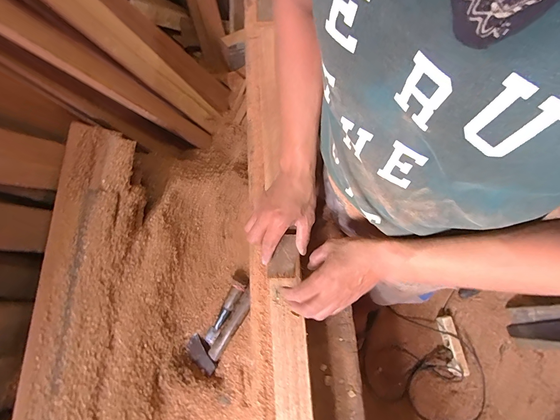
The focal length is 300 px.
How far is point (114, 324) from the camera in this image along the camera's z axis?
0.741m

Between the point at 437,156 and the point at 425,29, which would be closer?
the point at 425,29

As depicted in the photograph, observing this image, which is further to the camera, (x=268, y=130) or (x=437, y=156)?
(x=268, y=130)

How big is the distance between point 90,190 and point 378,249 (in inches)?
29.85

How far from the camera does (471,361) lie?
1160mm

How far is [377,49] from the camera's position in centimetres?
23.0

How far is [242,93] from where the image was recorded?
1.482 metres

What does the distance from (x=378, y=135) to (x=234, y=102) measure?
4.202ft

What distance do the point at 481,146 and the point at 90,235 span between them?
0.845 meters

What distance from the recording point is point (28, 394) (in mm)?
671

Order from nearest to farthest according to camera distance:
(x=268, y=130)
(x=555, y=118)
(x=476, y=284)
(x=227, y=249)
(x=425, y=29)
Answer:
(x=555, y=118) → (x=425, y=29) → (x=476, y=284) → (x=268, y=130) → (x=227, y=249)

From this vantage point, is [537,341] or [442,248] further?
[537,341]

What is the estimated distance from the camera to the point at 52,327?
0.723 metres

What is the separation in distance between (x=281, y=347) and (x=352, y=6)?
0.452m

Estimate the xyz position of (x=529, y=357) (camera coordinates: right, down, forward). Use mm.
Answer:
(976, 578, 1176)

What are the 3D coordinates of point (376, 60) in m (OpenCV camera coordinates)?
(0.076, -0.119, 0.238)

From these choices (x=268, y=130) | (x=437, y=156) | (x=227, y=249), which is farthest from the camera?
(x=227, y=249)

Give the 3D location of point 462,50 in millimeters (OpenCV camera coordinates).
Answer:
(112, -98, 185)

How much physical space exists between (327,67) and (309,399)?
455 millimetres

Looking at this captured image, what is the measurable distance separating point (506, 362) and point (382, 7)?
4.830 feet

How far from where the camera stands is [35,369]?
0.686m

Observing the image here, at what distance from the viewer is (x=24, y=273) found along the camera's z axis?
0.771 meters

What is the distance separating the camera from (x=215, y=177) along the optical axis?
100.9 centimetres
